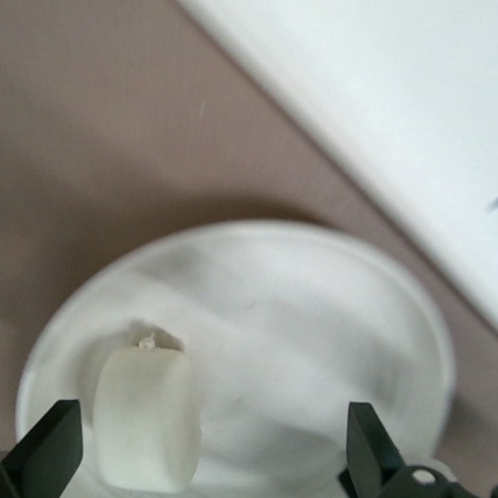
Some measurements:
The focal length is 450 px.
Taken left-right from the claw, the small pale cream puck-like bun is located 3 cm to the left.
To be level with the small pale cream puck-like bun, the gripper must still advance 1 cm.
